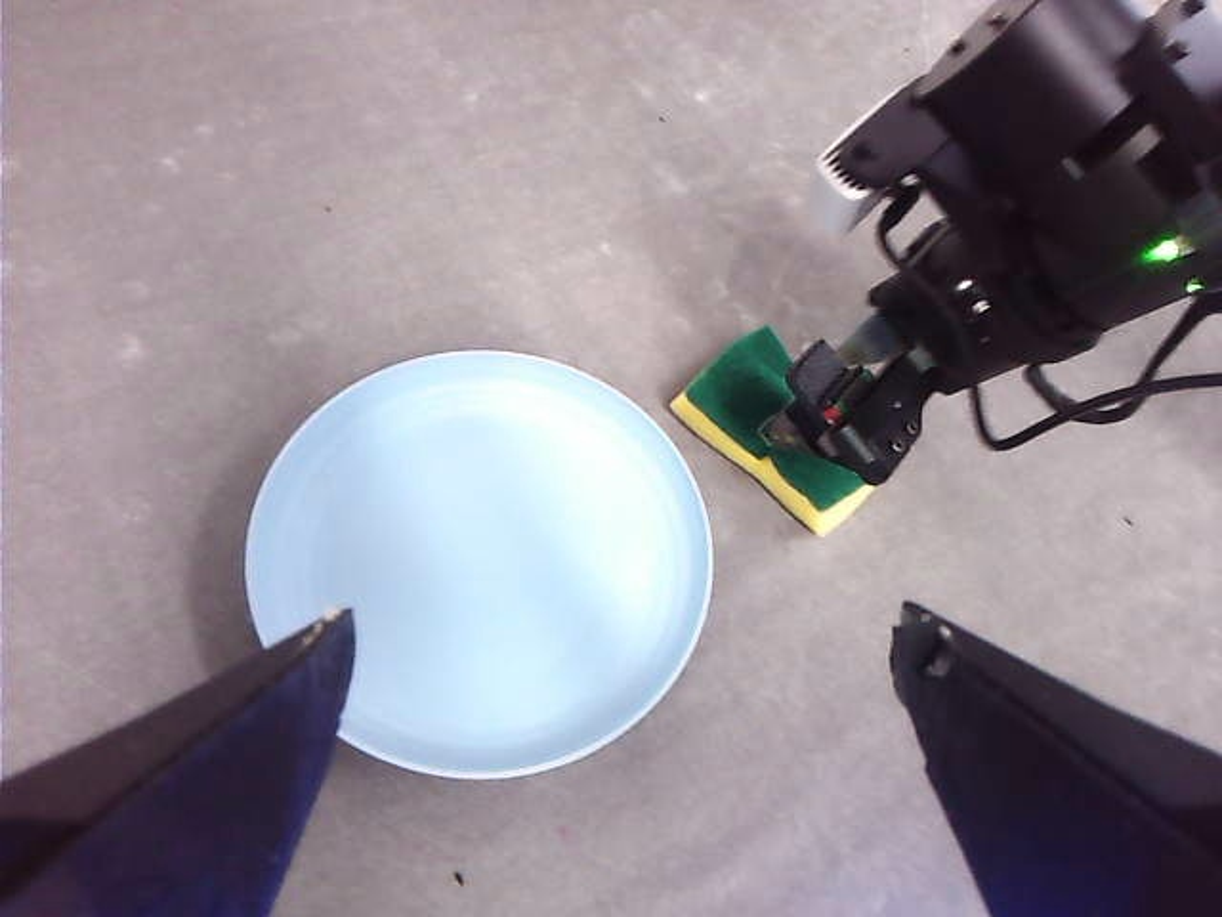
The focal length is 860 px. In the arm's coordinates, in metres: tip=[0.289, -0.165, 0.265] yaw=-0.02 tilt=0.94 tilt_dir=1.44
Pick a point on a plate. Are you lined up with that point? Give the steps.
Plate: pixel (503, 516)
Spot straight below the gripper: (526, 877)
Error right in the image ≈ -0.022 m
Error up in the image ≈ 0.153 m
Image right, in the arm's axes = (cos(yaw), sin(yaw)) = (cos(-0.02), sin(-0.02)) = (1.000, -0.020)
Image up, in the arm's axes = (-sin(yaw), cos(yaw)) = (0.020, 1.000)
Move = error right × image right + error up × image up = -0.022 × (1.000, -0.020) + 0.153 × (0.020, 1.000) = (-0.019, 0.153) m
Goal = tip + move = (0.289, -0.165) + (-0.019, 0.153) = (0.270, -0.012) m
Length of the move = √((-0.019)² + 0.153²) = 0.154 m
Lined up (within 0.02 m)? 0.154 ≥ 0.02, so no
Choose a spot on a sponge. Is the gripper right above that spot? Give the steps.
Sponge: pixel (739, 390)
Spot straight below the gripper: (526, 877)
Error right in the image ≈ 0.090 m
Error up in the image ≈ 0.215 m
Image right, in the arm's axes = (cos(yaw), sin(yaw)) = (cos(-0.02), sin(-0.02)) = (1.000, -0.020)
Image up, in the arm's axes = (-sin(yaw), cos(yaw)) = (0.020, 1.000)
Move = error right × image right + error up × image up = 0.090 × (1.000, -0.020) + 0.215 × (0.020, 1.000) = (0.094, 0.213) m
Goal = tip + move = (0.289, -0.165) + (0.094, 0.213) = (0.383, 0.048) m
Length of the move = √(0.094² + 0.213²) = 0.233 m
Lined up (within 0.02 m)? 0.233 ≥ 0.02, so no
